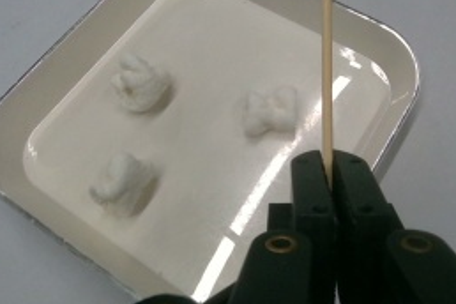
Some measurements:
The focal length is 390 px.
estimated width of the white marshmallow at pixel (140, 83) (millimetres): 21
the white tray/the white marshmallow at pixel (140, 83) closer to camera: white marshmallow
